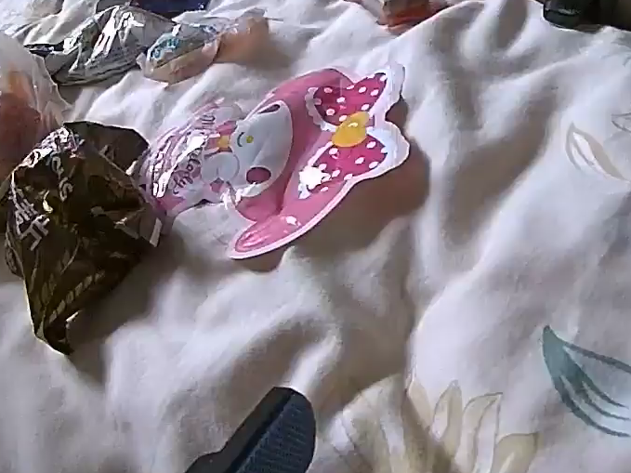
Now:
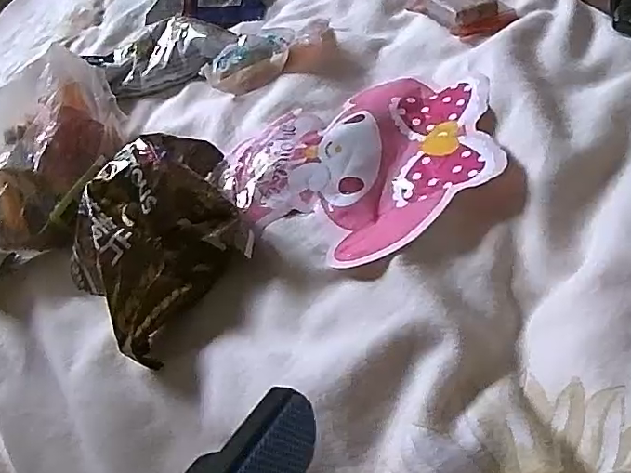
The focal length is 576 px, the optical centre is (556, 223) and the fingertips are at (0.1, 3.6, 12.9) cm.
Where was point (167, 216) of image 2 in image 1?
[83, 204]
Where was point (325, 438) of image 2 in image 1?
[209, 429]
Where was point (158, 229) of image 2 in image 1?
[74, 215]
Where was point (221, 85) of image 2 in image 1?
[154, 74]
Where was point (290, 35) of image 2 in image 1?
[222, 25]
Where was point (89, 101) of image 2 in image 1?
[28, 89]
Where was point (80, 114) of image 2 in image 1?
[20, 102]
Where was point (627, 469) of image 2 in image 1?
out of view
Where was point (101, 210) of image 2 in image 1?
[25, 196]
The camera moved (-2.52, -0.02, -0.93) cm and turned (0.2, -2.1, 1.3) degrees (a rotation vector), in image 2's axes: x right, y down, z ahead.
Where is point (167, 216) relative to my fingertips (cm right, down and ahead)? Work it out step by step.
Same point in image 1: (83, 204)
Lens distortion: too large to triangulate
Estimated depth ≈ 16.2 cm
Right of the camera ≈ -13.1 cm
Down from the camera ≈ -0.2 cm
Offset = (right, down, depth) - fingertips = (-13.1, -0.2, 16.2) - (0.1, 3.6, 12.9) = (-13.2, -3.8, 3.3) cm
If I closed now, would that point be between the fingertips? no
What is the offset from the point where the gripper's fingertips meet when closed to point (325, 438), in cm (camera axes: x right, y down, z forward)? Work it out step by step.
Same point in image 1: (209, 429)
Lens distortion: too large to triangulate
Estimated depth ≈ 14.2 cm
Right of the camera ≈ -6.4 cm
Down from the camera ≈ 5.9 cm
Offset = (right, down, depth) - fingertips = (-6.4, 5.9, 14.2) - (0.1, 3.6, 12.9) = (-6.5, 2.3, 1.3) cm
If I closed now, would that point be between the fingertips? no
